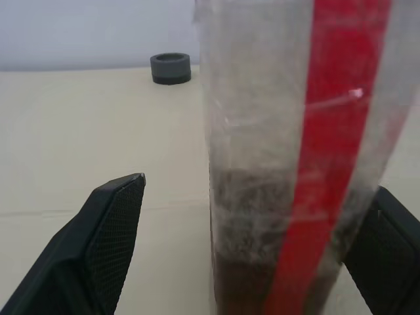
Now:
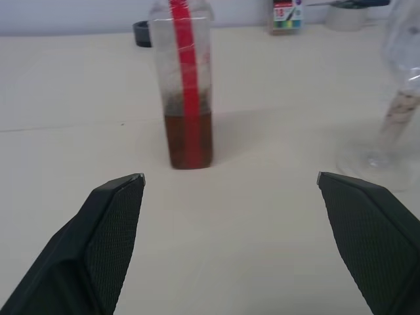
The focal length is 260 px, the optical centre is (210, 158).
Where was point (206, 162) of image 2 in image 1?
out of view
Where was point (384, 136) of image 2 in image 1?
out of view
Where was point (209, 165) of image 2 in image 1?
out of view
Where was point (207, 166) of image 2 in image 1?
out of view
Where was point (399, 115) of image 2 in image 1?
out of view
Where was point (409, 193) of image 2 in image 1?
out of view
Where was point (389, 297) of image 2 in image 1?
on the gripper
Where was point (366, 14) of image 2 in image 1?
out of view
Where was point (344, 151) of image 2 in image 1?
out of view
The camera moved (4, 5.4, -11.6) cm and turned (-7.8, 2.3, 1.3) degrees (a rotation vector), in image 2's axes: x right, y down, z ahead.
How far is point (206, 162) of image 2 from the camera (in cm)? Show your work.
Same point in image 1: out of view, so can't triangulate
Estimated depth ≈ 24.3 cm
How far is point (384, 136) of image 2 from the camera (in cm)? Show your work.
Same point in image 1: out of view, so can't triangulate
Estimated depth ≈ 21.5 cm
